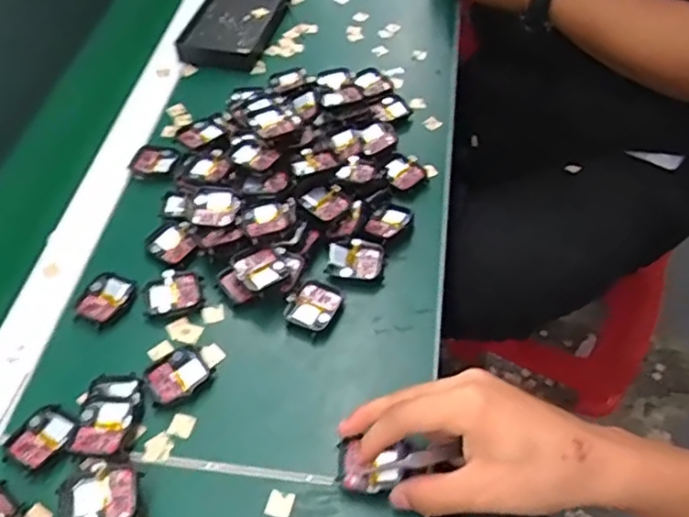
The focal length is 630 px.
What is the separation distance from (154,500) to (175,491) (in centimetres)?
1.4

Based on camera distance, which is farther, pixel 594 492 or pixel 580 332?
pixel 580 332

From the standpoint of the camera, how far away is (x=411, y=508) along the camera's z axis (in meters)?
0.383

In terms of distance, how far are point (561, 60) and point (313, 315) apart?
18.19 inches

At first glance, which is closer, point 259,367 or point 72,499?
point 72,499

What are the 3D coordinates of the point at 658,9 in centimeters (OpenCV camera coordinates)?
(31.6, -25.1, 63.3)

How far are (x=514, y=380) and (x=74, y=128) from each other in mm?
931

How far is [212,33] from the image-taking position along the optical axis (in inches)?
28.51

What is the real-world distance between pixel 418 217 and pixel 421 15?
32.9 cm

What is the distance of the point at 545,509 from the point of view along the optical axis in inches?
14.14

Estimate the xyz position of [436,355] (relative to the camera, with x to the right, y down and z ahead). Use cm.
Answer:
(6.9, 7.3, 47.5)

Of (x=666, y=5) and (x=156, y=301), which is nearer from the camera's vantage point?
(x=156, y=301)

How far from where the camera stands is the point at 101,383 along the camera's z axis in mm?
454

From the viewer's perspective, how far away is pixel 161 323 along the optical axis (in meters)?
0.497

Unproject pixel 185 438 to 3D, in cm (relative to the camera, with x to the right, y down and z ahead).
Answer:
(-11.0, 12.5, 44.0)

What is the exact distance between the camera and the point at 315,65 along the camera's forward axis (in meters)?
0.716

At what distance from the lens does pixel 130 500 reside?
0.390 metres

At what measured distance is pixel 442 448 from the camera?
388mm

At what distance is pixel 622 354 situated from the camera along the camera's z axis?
51.99 inches

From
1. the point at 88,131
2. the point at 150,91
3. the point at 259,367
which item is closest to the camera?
the point at 259,367

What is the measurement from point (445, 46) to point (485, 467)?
49.7 centimetres

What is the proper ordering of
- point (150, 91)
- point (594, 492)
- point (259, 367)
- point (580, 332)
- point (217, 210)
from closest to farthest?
point (594, 492) < point (259, 367) < point (217, 210) < point (150, 91) < point (580, 332)

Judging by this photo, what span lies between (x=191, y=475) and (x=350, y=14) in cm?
56.4
